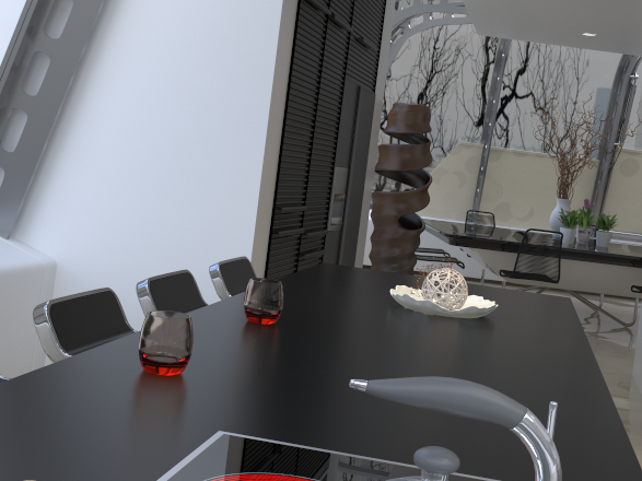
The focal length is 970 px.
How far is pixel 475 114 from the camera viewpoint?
12.2 meters

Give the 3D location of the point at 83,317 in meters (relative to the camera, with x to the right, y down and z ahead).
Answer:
(-0.60, 0.19, 2.50)

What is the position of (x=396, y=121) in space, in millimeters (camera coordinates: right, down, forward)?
(609, -958, 7770)

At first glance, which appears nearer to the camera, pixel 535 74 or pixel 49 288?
pixel 49 288

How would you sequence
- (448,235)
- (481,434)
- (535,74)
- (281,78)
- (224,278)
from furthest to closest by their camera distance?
(535,74), (448,235), (281,78), (224,278), (481,434)

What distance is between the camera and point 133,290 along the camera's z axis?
4707 millimetres

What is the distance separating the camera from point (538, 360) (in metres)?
2.36

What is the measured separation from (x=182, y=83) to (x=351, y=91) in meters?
1.77

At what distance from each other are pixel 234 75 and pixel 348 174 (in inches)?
76.8

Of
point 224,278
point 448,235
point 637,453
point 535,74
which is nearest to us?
point 224,278

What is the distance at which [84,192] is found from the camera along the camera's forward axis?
474 cm

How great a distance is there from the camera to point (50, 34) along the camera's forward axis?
4.74 metres

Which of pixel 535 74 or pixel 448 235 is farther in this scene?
pixel 535 74

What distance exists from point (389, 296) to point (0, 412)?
75.1 inches

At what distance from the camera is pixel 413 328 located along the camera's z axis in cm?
261

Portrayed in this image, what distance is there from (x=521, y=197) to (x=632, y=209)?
1.48m

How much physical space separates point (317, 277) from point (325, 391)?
5.68 ft

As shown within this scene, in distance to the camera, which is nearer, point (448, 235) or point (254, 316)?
point (254, 316)

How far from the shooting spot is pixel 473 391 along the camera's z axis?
2.88 feet

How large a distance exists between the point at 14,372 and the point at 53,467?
3.53 meters

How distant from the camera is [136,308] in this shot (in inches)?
185

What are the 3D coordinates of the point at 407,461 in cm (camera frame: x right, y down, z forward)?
(12, 32, 141)

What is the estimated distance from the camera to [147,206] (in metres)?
4.67
